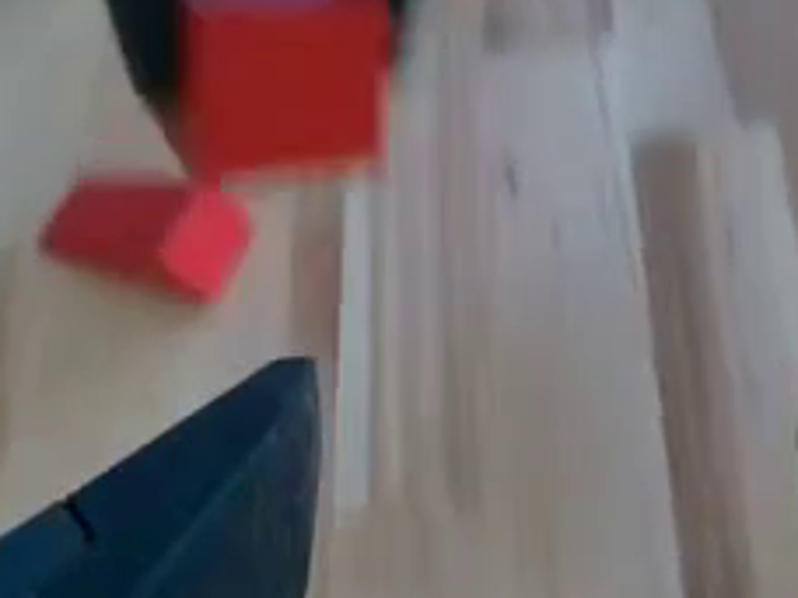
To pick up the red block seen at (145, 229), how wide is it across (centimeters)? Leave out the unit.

2.9

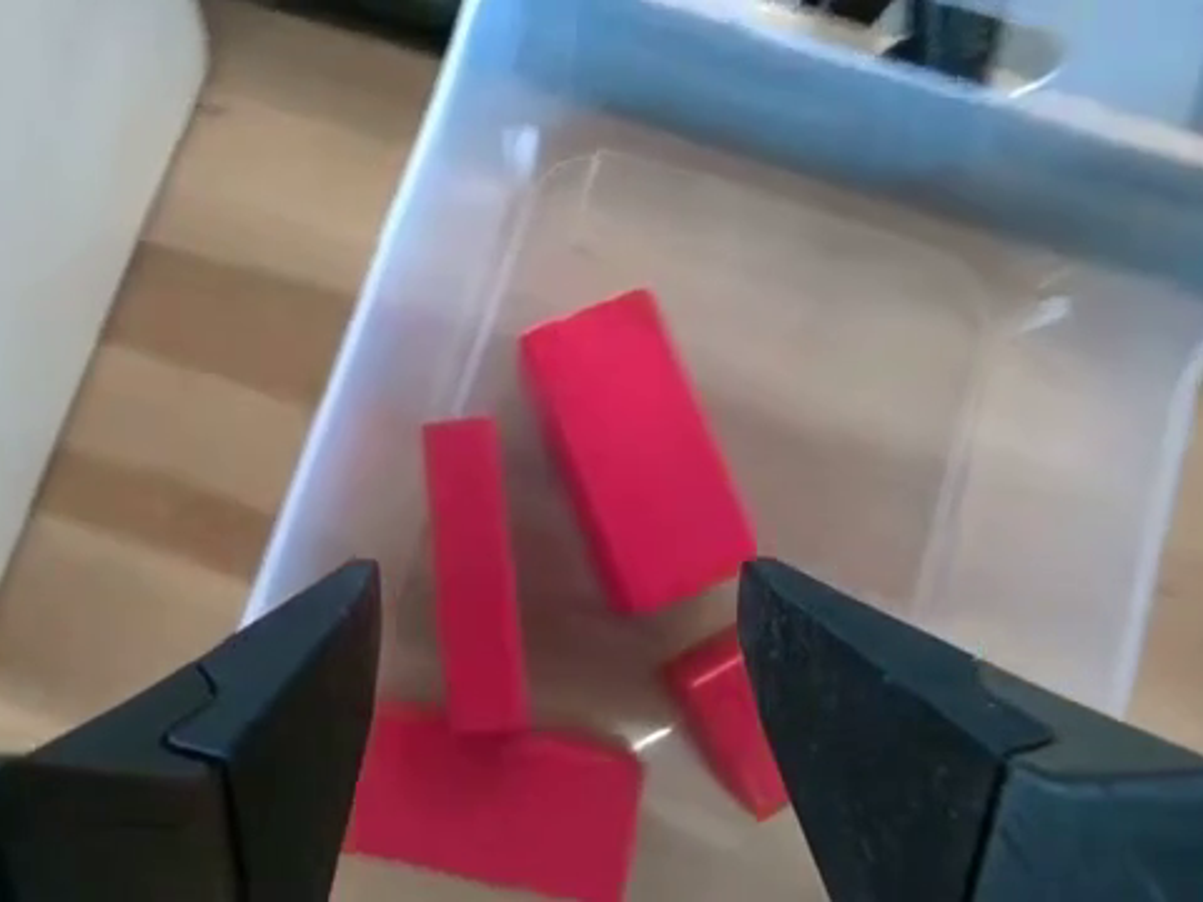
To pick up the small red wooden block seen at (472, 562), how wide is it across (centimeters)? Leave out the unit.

1.6

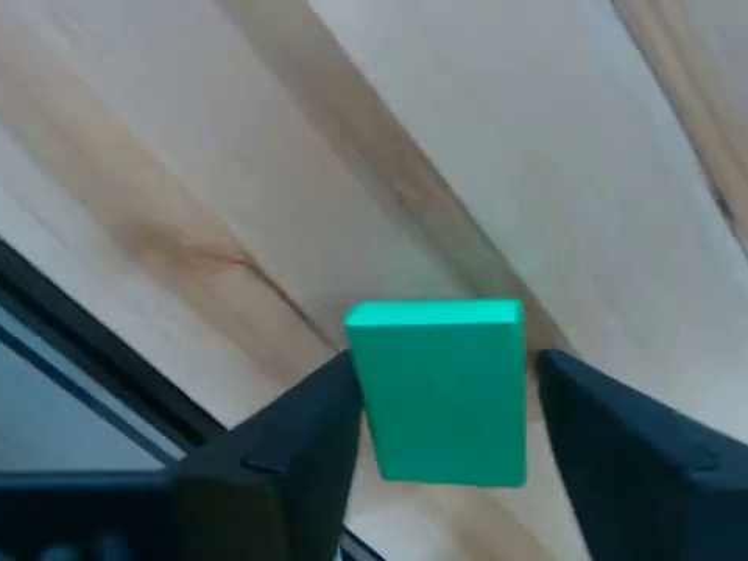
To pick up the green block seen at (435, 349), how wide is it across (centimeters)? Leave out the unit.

2.9

